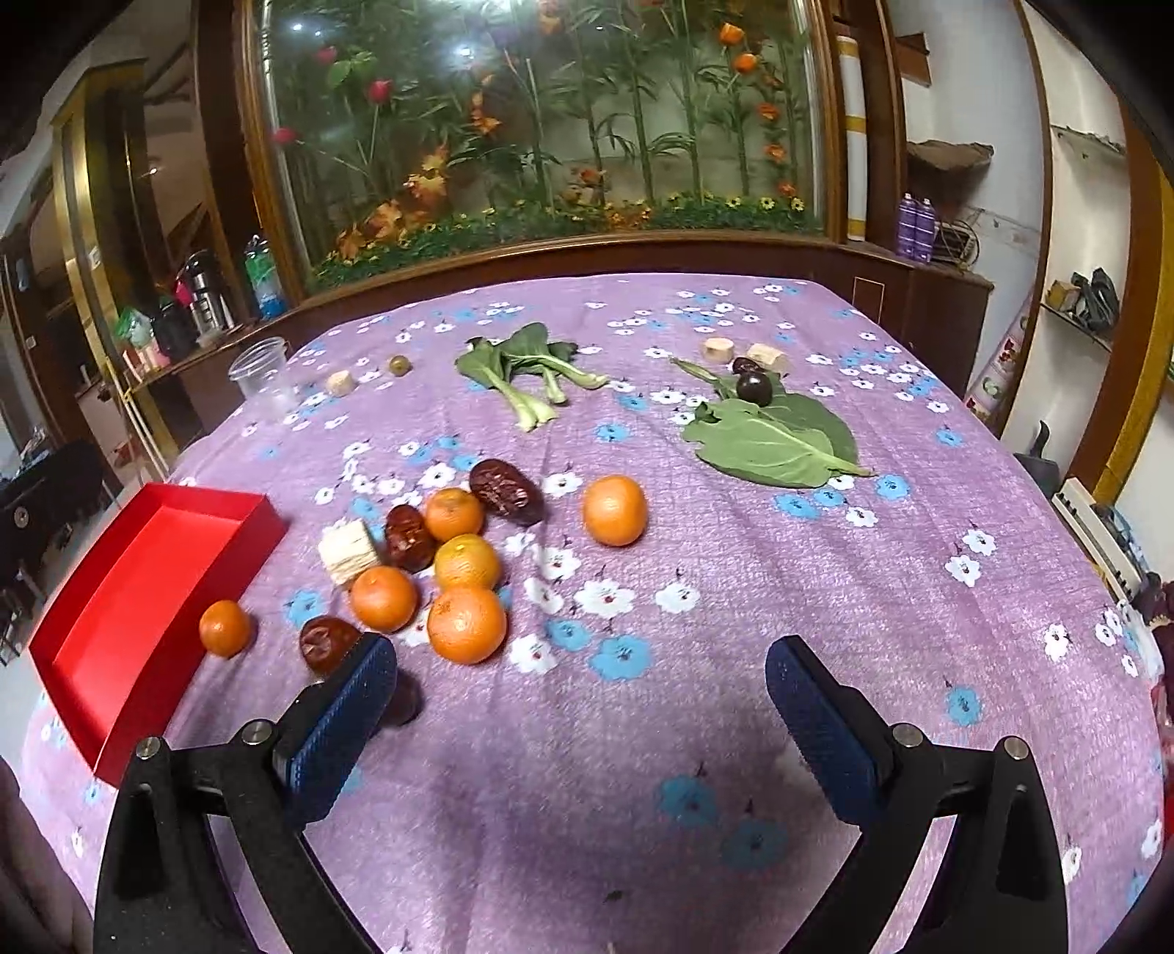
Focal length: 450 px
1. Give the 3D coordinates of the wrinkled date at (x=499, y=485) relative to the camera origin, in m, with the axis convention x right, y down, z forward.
(-0.045, -0.012, 0.246)
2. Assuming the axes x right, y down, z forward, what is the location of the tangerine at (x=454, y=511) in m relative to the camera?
(-0.068, 0.003, 0.238)
